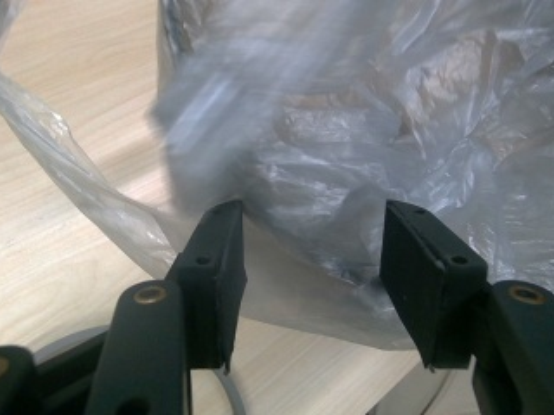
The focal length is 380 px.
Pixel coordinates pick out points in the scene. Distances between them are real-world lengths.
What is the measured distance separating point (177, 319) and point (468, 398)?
499 millimetres

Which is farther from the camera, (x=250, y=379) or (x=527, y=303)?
(x=250, y=379)

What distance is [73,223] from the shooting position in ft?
1.034

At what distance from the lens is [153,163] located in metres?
0.346

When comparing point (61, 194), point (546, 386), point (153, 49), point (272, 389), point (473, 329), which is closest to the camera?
point (546, 386)

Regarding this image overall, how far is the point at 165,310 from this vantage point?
64mm

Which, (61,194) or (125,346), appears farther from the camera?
(61,194)

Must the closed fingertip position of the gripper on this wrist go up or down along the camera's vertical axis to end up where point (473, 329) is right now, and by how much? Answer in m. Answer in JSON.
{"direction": "down", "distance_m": 0.018}

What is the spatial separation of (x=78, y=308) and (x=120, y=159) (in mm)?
132

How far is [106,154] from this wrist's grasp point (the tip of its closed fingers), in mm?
280

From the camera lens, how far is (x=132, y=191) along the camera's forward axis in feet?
1.100

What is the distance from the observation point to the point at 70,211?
1.038 feet

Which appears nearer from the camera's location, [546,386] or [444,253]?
[546,386]

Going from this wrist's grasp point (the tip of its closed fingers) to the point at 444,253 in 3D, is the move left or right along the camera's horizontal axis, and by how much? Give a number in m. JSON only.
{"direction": "right", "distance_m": 0.024}

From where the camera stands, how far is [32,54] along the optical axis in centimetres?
33.2

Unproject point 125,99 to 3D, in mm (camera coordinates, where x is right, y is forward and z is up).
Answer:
(-142, 350, 102)

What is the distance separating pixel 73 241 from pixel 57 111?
0.381ft

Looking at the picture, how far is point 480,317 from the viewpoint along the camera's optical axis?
0.239ft

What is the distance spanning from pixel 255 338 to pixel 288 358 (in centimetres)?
3.7

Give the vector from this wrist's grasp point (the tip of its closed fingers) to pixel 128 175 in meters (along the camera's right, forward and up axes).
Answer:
(-0.144, 0.224, 0.035)

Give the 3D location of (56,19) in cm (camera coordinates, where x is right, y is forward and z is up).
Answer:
(-20.5, 34.5, 17.5)

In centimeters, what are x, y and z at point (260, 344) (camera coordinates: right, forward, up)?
(-1.5, 34.2, -12.6)

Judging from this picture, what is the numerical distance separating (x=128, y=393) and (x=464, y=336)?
0.065 meters

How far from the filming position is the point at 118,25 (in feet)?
1.187

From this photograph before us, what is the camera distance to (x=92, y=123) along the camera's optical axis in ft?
1.102

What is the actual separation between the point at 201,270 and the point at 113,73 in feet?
1.116

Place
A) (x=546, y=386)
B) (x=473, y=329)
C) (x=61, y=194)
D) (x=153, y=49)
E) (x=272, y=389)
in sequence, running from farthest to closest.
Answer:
(x=153, y=49)
(x=272, y=389)
(x=61, y=194)
(x=473, y=329)
(x=546, y=386)
